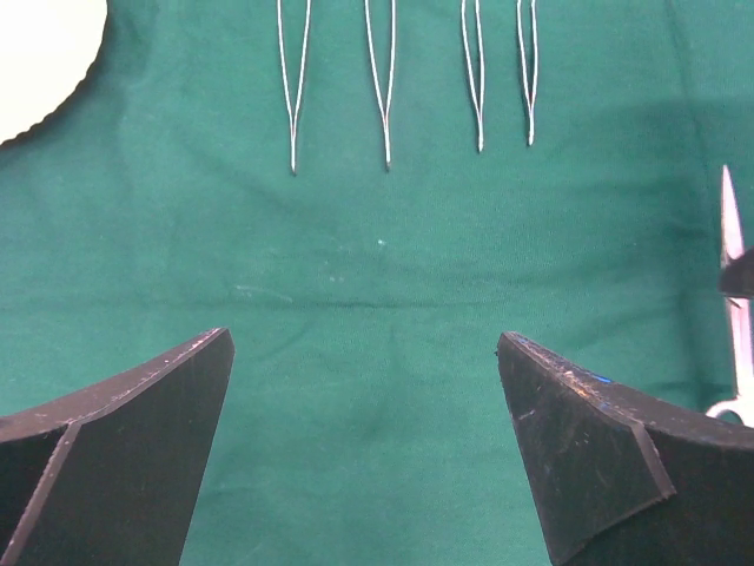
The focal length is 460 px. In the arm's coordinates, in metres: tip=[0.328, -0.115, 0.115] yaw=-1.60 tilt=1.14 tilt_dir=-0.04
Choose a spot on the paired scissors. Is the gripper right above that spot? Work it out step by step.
Paired scissors: at (736, 264)
Spot straight below the gripper: (362, 369)
Offset right in the image ≈ 0.163 m
Offset up in the image ≈ 0.041 m
Image right, in the arm's axes = (cos(yaw), sin(yaw)) = (cos(-1.60), sin(-1.60)) = (-0.029, -1.000)
Image up, in the arm's axes = (-sin(yaw), cos(yaw)) = (1.000, -0.029)
Move = offset right × image right + offset up × image up = 0.163 × (-0.029, -1.000) + 0.041 × (1.000, -0.029) = (0.036, -0.164) m
Goal = tip + move = (0.328, -0.115) + (0.036, -0.164) = (0.364, -0.279) m
Length of the move = √(0.036² + (-0.164)²) = 0.168 m
Lined up (within 0.02 m)? 0.168 ≥ 0.02, so no
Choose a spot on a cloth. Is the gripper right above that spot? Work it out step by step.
Cloth: at (365, 285)
Spot straight below the gripper: (362, 369)
Offset right in the image ≈ 0.002 m
Offset up in the image ≈ 0.043 m
Image right, in the arm's axes = (cos(yaw), sin(yaw)) = (cos(-1.60), sin(-1.60)) = (-0.029, -1.000)
Image up, in the arm's axes = (-sin(yaw), cos(yaw)) = (1.000, -0.029)
Move = offset right × image right + offset up × image up = 0.002 × (-0.029, -1.000) + 0.043 × (1.000, -0.029) = (0.043, -0.003) m
Goal = tip + move = (0.328, -0.115) + (0.043, -0.003) = (0.371, -0.118) m
Length of the move = √(0.043² + (-0.003)²) = 0.043 m
Lined up (within 0.02 m)? 0.043 ≥ 0.02, so no
